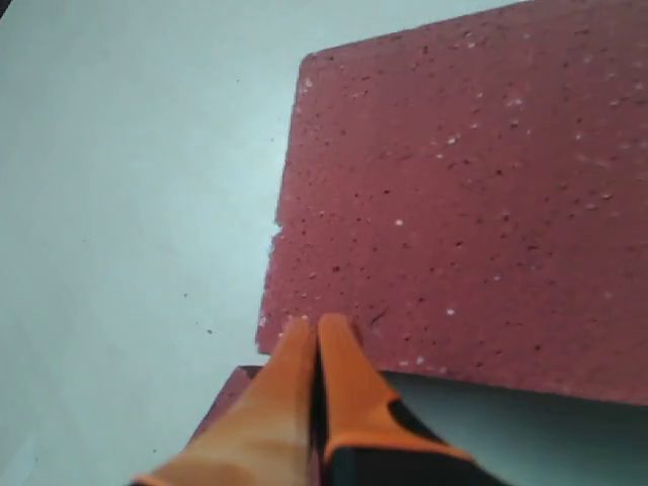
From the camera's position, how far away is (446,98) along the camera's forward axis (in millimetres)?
161

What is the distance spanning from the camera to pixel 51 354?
312mm

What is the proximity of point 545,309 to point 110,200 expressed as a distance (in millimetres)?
278

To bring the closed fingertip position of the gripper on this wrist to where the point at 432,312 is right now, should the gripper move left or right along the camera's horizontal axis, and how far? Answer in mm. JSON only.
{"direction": "right", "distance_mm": 33}

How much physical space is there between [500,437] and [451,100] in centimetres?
11.6

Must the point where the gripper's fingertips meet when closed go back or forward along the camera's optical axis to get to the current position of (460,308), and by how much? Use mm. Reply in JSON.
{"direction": "forward", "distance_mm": 21}

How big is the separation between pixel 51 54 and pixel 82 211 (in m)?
0.17

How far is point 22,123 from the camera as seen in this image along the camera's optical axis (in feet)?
1.35

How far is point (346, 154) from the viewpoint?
0.572ft

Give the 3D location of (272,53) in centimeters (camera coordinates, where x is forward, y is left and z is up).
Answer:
(28.8, 2.9, 9.7)

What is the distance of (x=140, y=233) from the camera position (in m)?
0.30

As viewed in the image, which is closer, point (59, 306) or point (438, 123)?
point (438, 123)

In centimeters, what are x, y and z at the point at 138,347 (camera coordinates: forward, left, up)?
(27.6, 10.1, -6.9)

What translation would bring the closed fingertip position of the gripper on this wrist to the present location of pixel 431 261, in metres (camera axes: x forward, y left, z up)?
(0.029, -0.033, 0.020)

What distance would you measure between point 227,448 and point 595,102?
0.13 metres

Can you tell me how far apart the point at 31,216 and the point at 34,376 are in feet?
0.39

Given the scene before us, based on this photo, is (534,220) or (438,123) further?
(438,123)

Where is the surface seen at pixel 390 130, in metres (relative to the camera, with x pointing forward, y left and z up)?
(0.168, -0.023, 0.031)

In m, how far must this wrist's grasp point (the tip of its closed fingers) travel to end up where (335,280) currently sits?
0.04

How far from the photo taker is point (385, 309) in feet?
0.50

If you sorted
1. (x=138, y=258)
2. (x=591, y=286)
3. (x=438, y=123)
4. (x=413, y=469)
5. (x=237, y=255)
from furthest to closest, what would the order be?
(x=138, y=258) → (x=237, y=255) → (x=438, y=123) → (x=591, y=286) → (x=413, y=469)

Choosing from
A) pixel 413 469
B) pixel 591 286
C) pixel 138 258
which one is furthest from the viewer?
pixel 138 258

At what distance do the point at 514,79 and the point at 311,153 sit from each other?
71 mm

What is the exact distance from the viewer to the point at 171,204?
296mm

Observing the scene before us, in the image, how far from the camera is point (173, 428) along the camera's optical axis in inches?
9.78

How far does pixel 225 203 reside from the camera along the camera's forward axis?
274mm

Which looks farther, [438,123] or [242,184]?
[242,184]
